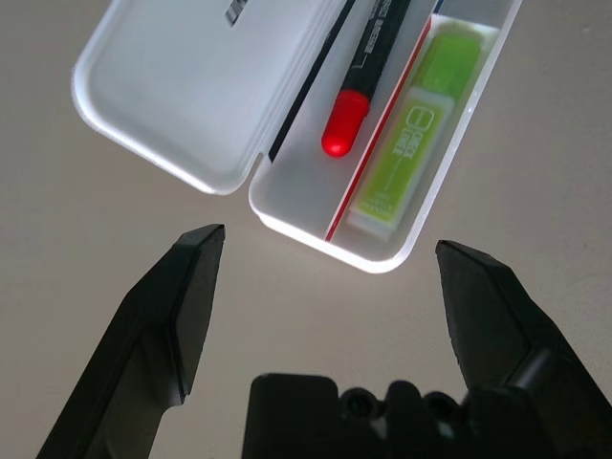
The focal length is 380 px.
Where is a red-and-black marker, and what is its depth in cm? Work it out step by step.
Pixel: (351, 107)
Edge pixels: (349, 69), (378, 81)
Size in the image = sqrt((378 - 349)^2 + (81 - 69)^2) = 31 px
Physical size ≈ 1.7 cm
Distance = focal length * physical size / size in the image = 380 * 1.7 / 31 = 20.8 cm
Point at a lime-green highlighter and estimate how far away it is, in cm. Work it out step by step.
Pixel: (443, 76)
Edge pixels: (367, 231), (464, 32)
Size in the image = sqrt((464 - 367)^2 + (231 - 32)^2) = 221 px
Physical size ≈ 11.6 cm
Distance = focal length * physical size / size in the image = 380 * 11.6 / 221 = 19.9 cm
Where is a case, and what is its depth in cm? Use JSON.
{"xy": [207, 86], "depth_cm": 17.7}
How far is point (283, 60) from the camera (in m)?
0.205
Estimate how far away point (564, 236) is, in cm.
16.9
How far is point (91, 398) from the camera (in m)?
0.062
